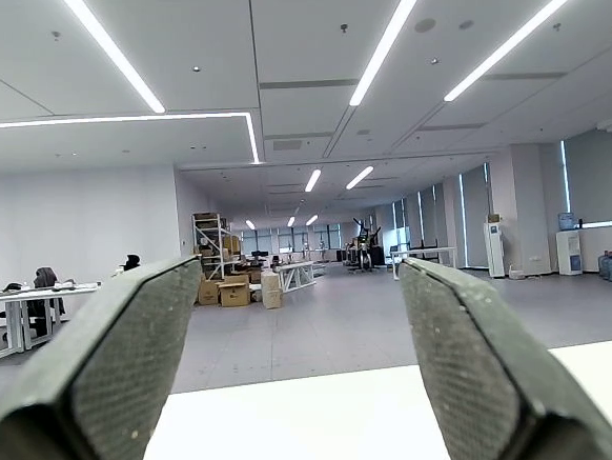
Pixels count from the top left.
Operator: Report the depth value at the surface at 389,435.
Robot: Roughly 0.325 m.
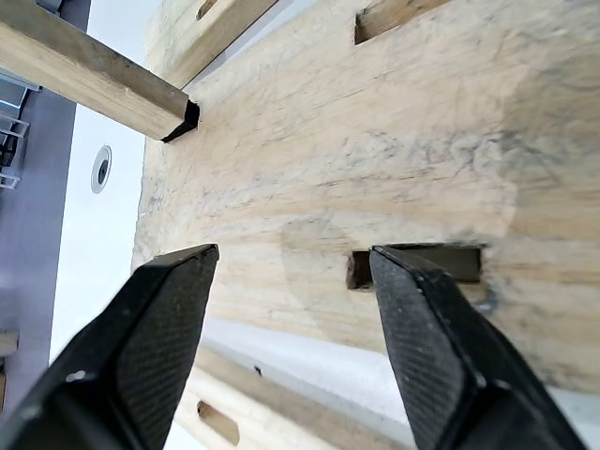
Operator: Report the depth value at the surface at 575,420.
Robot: Roughly 0.076 m.
